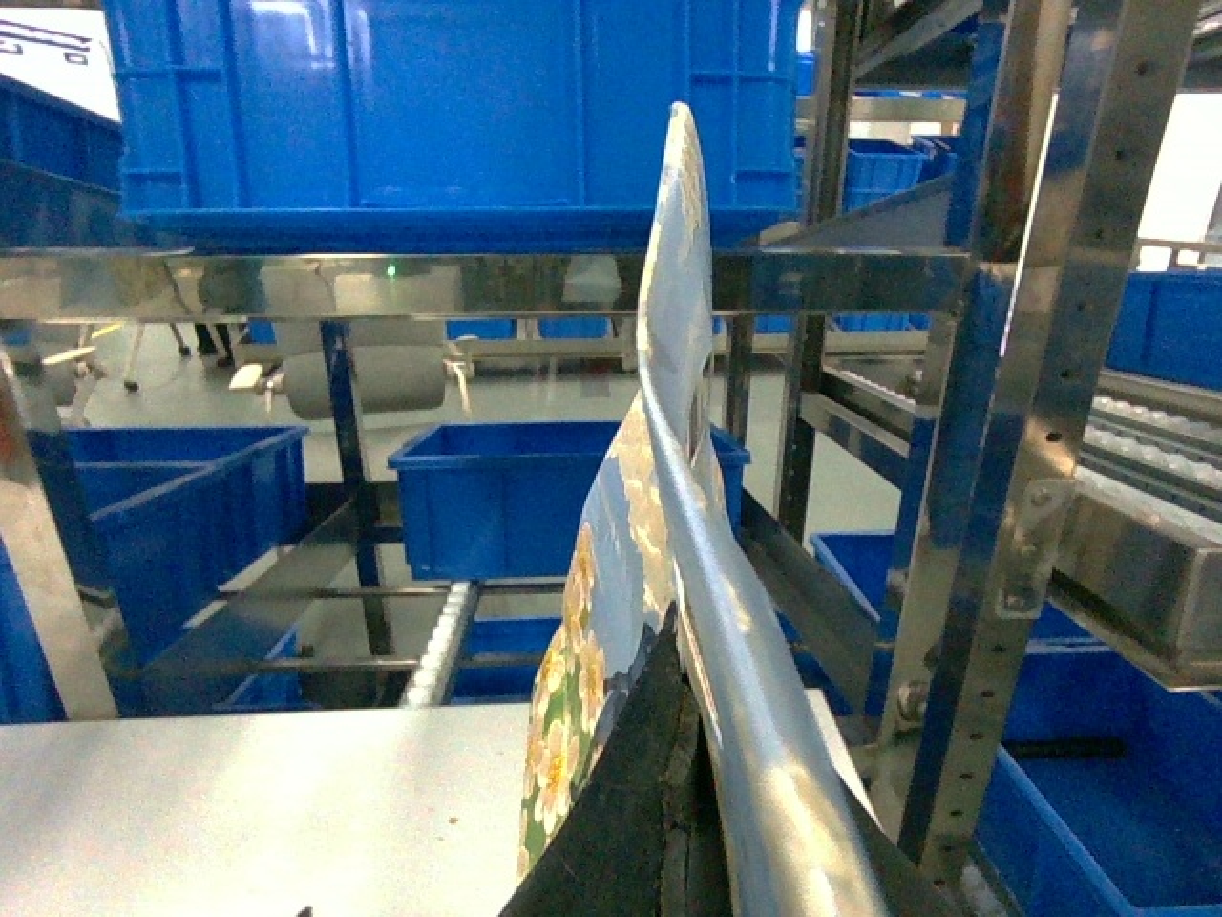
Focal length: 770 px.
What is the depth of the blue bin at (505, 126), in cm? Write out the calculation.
Real size ~ 38.7 cm
Edge pixels: (126, 126), (791, 126)
Size in pixels = 791 - 126 = 665 px
Depth = focal length * real size / size in pixels = 770 * 38.7 / 665 = 44.8 cm
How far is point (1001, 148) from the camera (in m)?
0.462
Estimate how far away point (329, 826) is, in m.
0.498
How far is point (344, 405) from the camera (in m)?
1.217
